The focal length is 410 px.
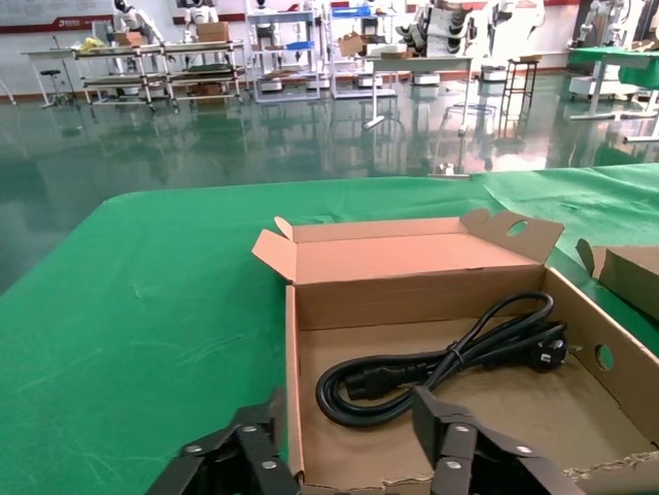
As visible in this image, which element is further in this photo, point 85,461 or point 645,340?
point 645,340

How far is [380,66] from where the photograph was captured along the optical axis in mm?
3172

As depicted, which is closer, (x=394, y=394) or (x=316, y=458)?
(x=316, y=458)

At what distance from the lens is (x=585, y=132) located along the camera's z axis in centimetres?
344.1

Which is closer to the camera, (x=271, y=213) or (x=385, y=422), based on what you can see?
(x=385, y=422)

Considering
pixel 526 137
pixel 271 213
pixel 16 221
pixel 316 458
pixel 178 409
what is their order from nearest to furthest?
1. pixel 316 458
2. pixel 178 409
3. pixel 271 213
4. pixel 16 221
5. pixel 526 137

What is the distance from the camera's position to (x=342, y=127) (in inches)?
153.50

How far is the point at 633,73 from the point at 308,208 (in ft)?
12.656

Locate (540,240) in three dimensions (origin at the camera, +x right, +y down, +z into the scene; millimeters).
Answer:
(216, -5, 406)

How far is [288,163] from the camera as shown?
3.087m

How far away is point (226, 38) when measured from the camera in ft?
14.609

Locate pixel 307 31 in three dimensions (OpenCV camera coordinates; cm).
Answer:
(-22.4, -247.3, 464.7)

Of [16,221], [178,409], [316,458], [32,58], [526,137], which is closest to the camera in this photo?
[316,458]

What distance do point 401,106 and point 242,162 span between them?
2.219 metres

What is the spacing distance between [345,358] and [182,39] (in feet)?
18.061

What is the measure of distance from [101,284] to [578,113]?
4639mm

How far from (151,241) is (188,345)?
0.823 feet

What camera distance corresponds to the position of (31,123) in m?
4.555

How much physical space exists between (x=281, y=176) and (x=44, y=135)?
2946 mm

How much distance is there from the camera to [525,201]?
632 mm

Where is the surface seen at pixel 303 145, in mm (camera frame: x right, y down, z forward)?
(-199, -843, 3431)

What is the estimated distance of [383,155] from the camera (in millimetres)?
3168

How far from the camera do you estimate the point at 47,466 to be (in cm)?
26.1
